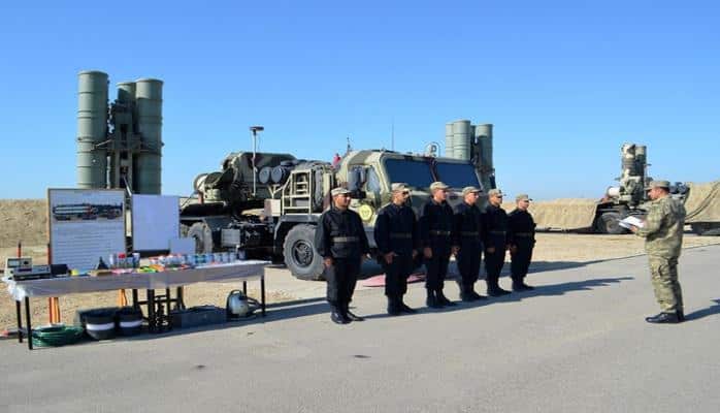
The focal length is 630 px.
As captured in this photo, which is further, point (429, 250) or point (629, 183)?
point (629, 183)

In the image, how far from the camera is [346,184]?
12125 mm

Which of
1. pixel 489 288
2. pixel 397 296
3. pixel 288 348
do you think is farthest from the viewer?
pixel 489 288

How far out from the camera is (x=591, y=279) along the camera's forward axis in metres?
12.1

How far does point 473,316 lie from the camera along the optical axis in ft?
26.6

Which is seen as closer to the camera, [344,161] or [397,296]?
[397,296]

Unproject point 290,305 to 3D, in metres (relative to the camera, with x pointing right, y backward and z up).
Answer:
(-1.02, -9.21, -1.44)

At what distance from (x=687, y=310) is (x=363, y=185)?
5743mm

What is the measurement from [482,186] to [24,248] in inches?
706

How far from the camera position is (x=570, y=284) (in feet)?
37.2

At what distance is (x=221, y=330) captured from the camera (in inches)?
286

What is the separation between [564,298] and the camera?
9.51 m

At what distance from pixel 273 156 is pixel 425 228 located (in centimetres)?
764

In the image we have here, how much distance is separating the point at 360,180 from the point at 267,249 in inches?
158

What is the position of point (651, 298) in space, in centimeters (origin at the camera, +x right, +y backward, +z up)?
(433, -937, -137)

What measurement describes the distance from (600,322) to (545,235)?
23.5 m

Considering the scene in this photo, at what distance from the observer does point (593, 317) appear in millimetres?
7895

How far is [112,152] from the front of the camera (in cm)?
1308

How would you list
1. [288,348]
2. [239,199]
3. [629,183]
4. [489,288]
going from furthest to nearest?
[629,183], [239,199], [489,288], [288,348]

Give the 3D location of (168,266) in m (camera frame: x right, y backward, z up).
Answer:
(-2.28, -7.54, -0.72)

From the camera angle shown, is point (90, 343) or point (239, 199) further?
point (239, 199)

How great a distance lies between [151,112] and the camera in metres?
13.5

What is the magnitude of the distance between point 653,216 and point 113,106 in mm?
10417
